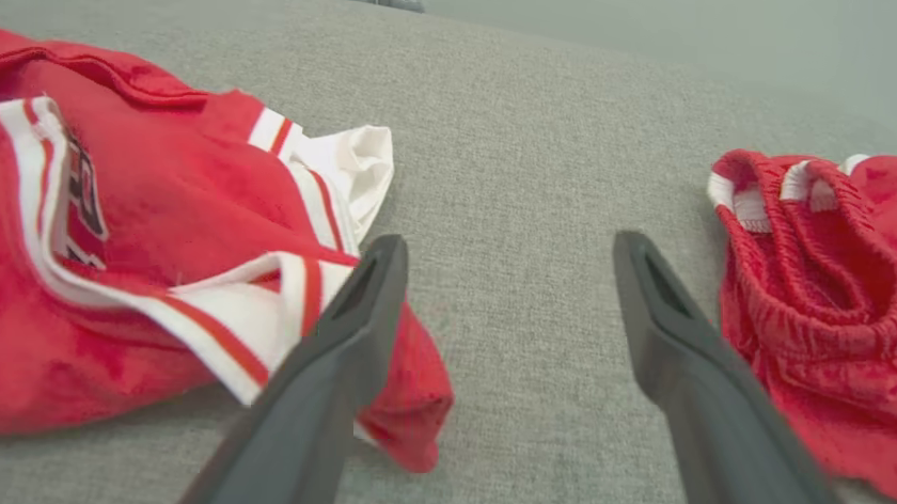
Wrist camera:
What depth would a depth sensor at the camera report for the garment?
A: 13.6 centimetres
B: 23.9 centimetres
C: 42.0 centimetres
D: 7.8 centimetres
A
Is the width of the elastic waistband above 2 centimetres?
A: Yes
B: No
A
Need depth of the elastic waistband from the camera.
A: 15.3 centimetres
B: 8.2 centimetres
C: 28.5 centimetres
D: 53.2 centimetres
A
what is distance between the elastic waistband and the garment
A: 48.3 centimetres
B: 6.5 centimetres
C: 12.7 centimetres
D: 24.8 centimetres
D
